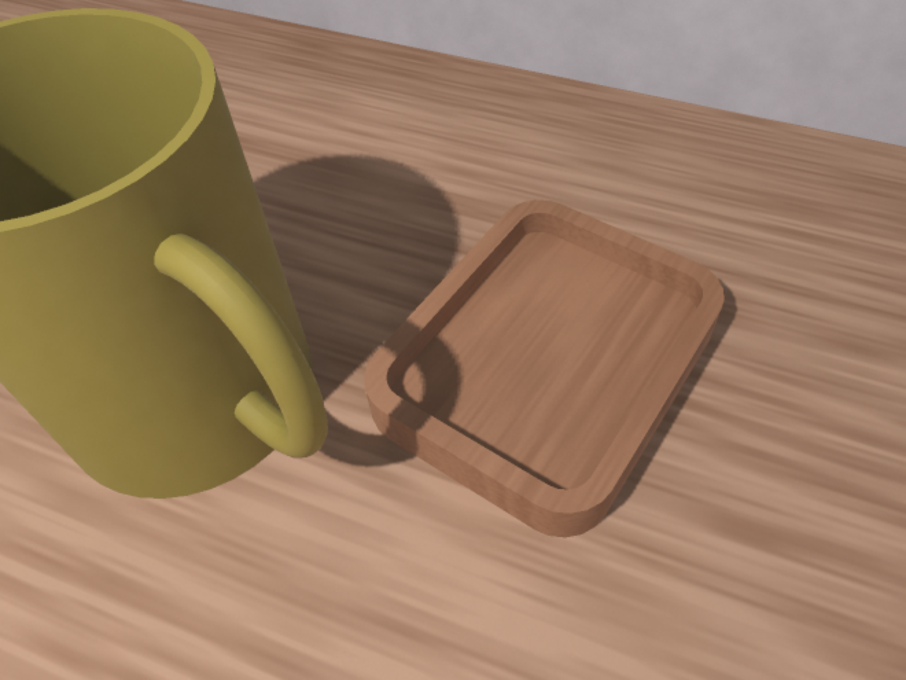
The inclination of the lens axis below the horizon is 53°.
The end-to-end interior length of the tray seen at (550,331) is 3.7 inches.
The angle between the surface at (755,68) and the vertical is 0°.
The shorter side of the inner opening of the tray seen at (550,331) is 2.8 inches.
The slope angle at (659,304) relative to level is 0°.
